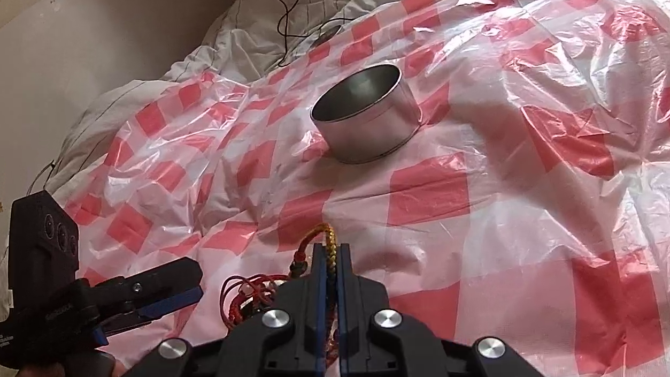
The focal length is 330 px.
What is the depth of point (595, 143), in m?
0.151
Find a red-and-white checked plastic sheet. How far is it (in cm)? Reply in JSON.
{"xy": [569, 208], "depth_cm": 13.2}
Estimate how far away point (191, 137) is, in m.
0.565
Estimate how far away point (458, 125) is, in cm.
24.8
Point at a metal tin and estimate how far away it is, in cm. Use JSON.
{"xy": [370, 113], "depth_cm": 26.8}
